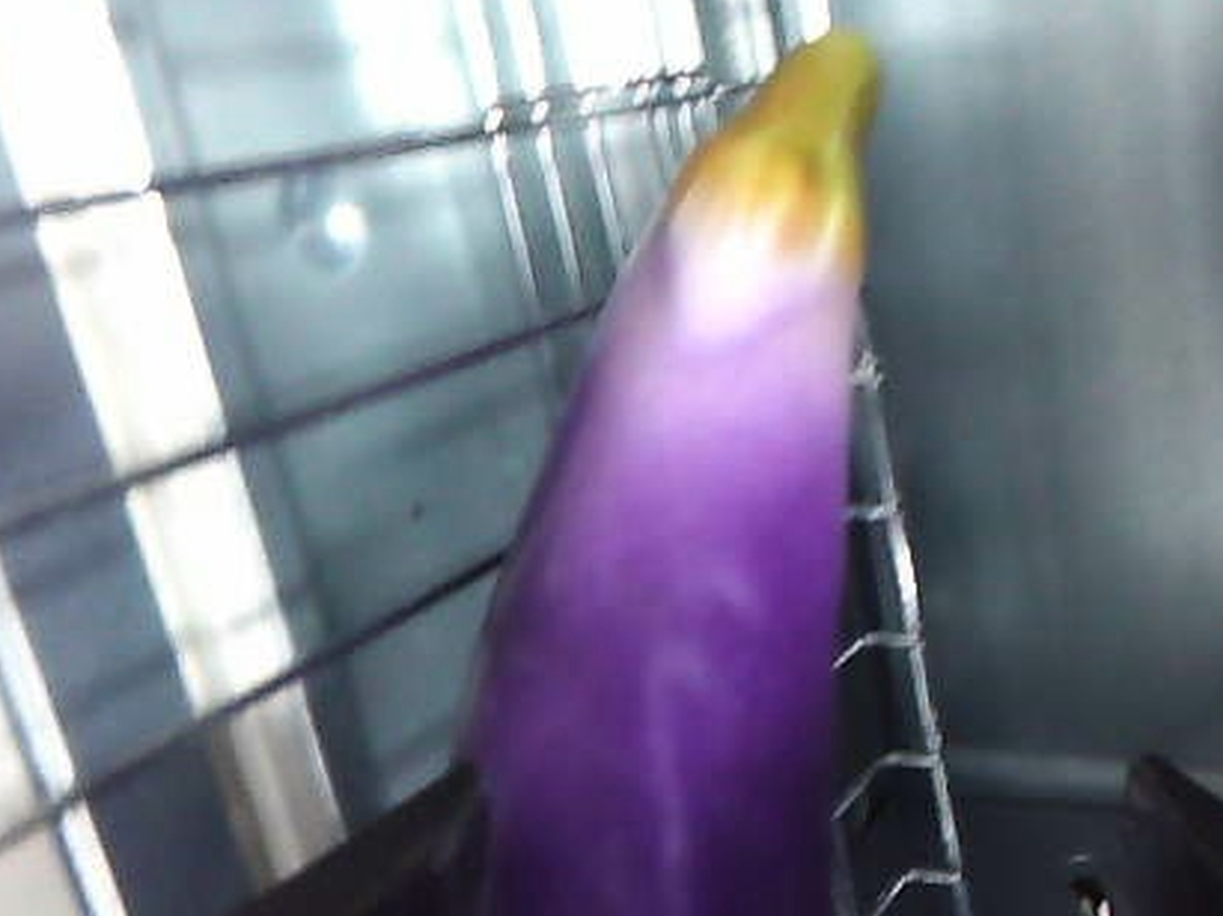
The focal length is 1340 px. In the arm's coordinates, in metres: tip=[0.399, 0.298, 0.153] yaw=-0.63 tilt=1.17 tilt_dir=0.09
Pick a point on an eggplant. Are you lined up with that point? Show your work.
Eggplant: at (665, 608)
Going straight down, the gripper lands at: (783, 806)
Error right in the picture ≈ -0.009 m
Error up in the picture ≈ 0.017 m
Picture right, in the arm's axes = (cos(yaw), sin(yaw)) = (cos(-0.63), sin(-0.63)) = (0.808, -0.589)
Picture up, in the arm's axes = (-sin(yaw), cos(yaw)) = (0.589, 0.808)
Move = error right × picture right + error up × picture up = -0.009 × (0.808, -0.589) + 0.017 × (0.589, 0.808) = (0.003, 0.019) m
New position = tip + move = (0.399, 0.298) + (0.003, 0.019) = (0.402, 0.317) m
Distance to move = √(0.003² + 0.019²) = 0.019 m
Lined up (within 0.02 m)? 0.019 < 0.02, so yes
